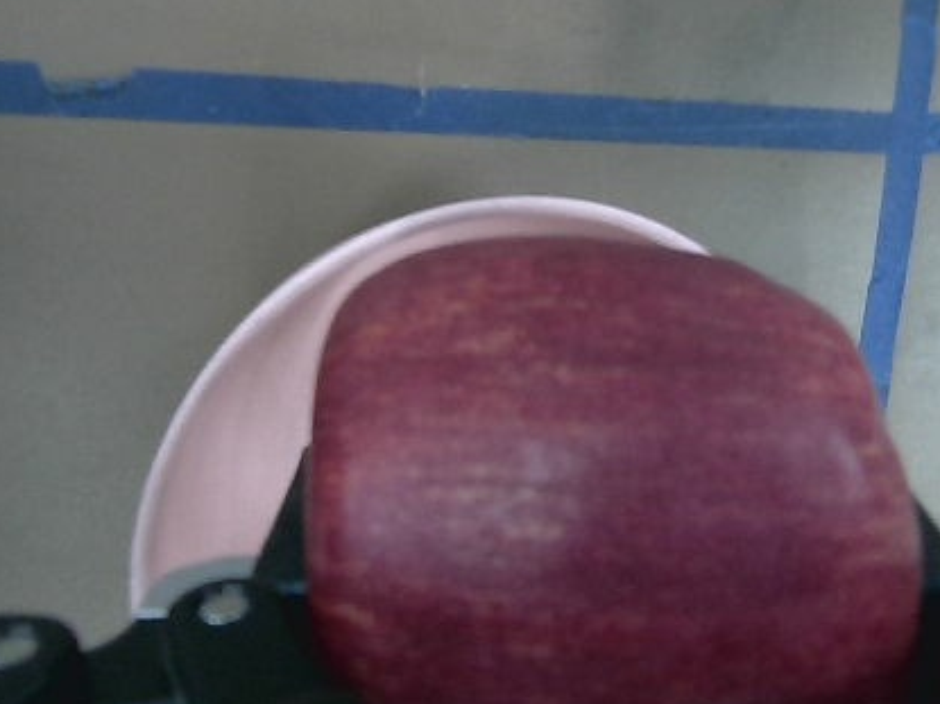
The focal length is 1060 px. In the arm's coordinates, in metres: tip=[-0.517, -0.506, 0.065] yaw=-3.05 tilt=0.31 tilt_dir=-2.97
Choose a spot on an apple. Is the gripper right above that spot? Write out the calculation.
Apple: at (617, 544)
Spot straight below the gripper: (588, 497)
Offset right in the image ≈ -0.014 m (as if seen from straight overhead; perspective puts the point's pixel right of the landing spot)
Offset up in the image ≈ 0.016 m (as if seen from straight overhead; perspective puts the point's pixel below the landing spot)
Image right, in the arm's axes = (cos(yaw), sin(yaw)) = (cos(-3.05), sin(-3.05)) = (-0.996, -0.091)
Image up, in the arm's axes = (-sin(yaw), cos(yaw)) = (0.091, -0.996)
Move = offset right * image right + offset up * image up = -0.014 * (-0.996, -0.091) + 0.016 * (0.091, -0.996) = (0.015, -0.015) m
Goal = tip + move = (-0.517, -0.506) + (0.015, -0.015) = (-0.502, -0.521) m
Distance to move = sqrt(0.015^2 + (-0.015)^2) = 0.021 m
Lined up (within 0.02 m)? 0.021 >= 0.02, so no
